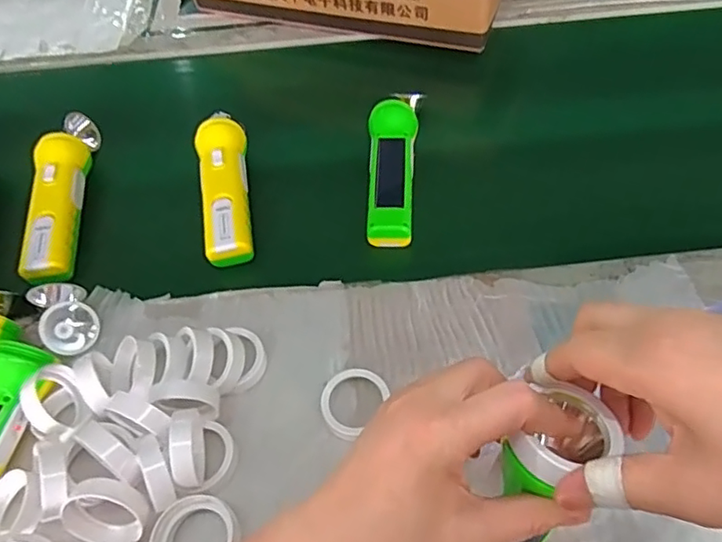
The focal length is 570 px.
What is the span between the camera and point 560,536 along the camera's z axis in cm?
38.7

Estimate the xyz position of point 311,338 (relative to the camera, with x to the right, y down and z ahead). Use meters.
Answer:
(-0.041, 0.057, 0.487)

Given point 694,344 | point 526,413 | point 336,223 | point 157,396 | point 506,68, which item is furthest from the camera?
point 336,223

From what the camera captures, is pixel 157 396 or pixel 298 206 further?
pixel 298 206

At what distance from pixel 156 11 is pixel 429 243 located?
0.469 m

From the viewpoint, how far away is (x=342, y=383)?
1.478 feet

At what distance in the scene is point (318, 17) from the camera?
691mm

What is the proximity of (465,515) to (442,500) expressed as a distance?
1.6 centimetres

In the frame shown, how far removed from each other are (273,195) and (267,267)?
3.93 inches

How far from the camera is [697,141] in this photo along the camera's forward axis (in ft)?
1.972

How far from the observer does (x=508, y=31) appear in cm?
70.2

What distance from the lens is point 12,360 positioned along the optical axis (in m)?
0.441

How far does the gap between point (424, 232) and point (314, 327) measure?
255 millimetres

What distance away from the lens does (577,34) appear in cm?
66.7

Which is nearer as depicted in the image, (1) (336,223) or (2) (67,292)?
(2) (67,292)

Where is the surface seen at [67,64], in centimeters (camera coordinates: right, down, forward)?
(-35.4, -25.0, 71.0)

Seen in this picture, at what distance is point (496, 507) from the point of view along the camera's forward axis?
0.263 meters

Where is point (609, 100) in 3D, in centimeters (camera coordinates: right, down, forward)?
(28.5, -19.5, 64.6)

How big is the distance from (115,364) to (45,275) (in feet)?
0.415

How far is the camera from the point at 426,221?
0.703 meters

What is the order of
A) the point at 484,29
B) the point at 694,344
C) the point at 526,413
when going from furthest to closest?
1. the point at 484,29
2. the point at 526,413
3. the point at 694,344

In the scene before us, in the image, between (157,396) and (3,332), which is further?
(3,332)

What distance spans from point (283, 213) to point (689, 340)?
64.5cm
